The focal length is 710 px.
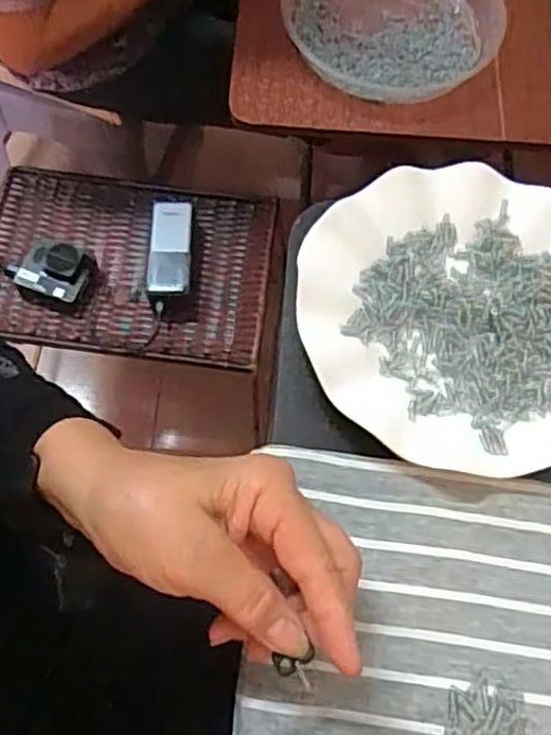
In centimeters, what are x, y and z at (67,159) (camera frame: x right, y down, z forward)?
(-32.5, -32.5, 109.8)

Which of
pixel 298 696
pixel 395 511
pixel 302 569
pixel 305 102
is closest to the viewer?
pixel 302 569

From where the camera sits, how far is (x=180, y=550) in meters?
0.278

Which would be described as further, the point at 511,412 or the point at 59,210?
the point at 59,210

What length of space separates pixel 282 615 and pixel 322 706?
0.069 metres

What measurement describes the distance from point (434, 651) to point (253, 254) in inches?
24.92

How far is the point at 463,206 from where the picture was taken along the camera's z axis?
0.424m

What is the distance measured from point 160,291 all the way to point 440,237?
48.7 cm

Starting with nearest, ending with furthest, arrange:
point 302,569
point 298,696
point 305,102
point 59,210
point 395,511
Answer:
point 302,569 < point 298,696 < point 395,511 < point 305,102 < point 59,210

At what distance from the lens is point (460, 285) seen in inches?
16.21

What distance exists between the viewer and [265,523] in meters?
0.295

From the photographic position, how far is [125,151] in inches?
41.75

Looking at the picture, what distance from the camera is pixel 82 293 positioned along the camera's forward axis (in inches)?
33.88

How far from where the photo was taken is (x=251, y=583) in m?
0.284

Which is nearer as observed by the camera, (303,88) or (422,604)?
(422,604)

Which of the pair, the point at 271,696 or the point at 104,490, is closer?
the point at 104,490

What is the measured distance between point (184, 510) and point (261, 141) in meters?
1.201

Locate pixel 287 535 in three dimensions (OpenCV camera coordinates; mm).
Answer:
(5, 67, 292)

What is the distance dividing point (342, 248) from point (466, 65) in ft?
1.493

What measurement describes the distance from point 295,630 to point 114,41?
80.2 centimetres

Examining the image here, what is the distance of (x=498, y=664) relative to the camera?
0.343 meters

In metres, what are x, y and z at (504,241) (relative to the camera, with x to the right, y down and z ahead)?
(0.136, -0.075, 0.420)

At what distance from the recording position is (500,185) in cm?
42.4
